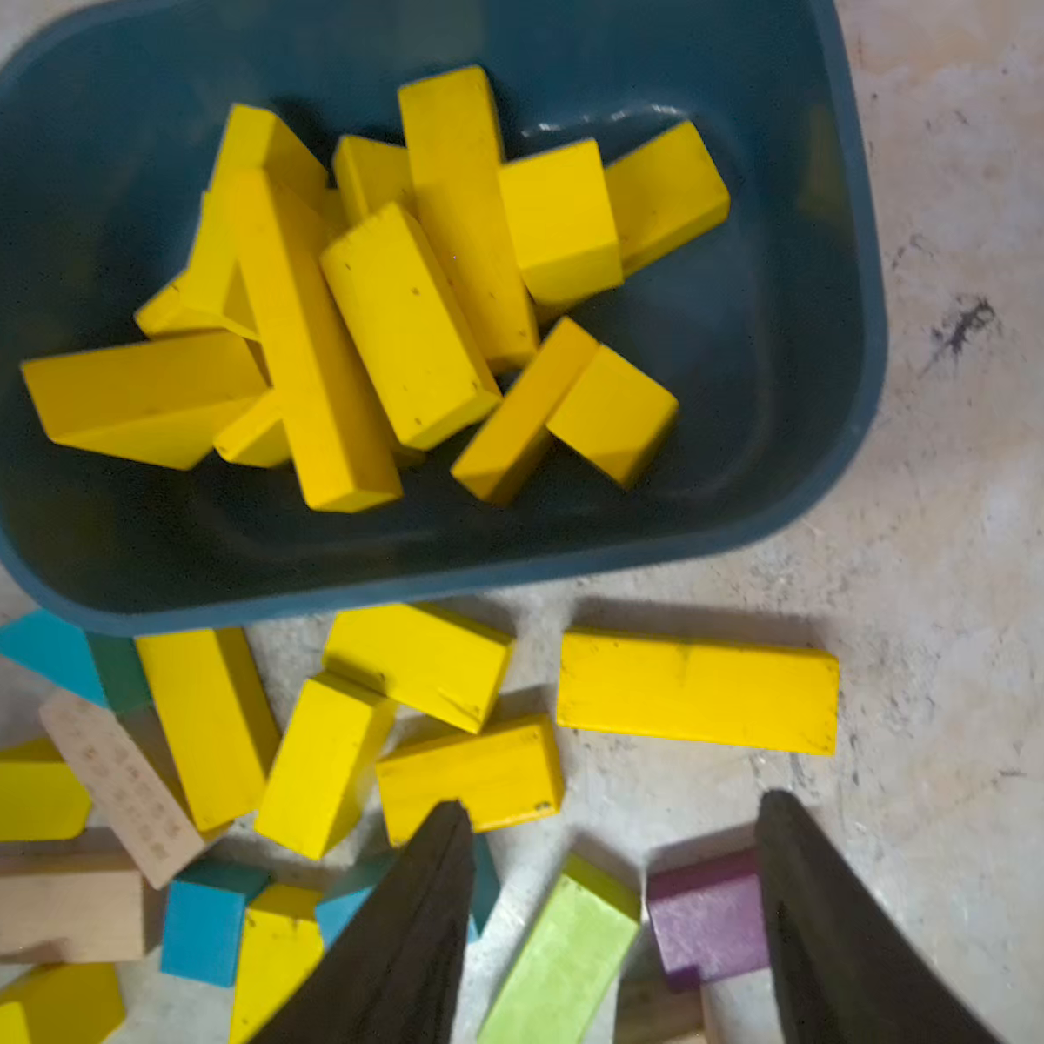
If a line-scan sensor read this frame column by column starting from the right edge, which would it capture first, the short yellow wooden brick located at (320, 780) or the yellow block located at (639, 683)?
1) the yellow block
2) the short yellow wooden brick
1) the yellow block
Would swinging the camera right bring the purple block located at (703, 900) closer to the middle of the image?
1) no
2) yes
2) yes
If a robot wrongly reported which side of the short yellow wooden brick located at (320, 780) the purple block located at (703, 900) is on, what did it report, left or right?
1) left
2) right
1) left
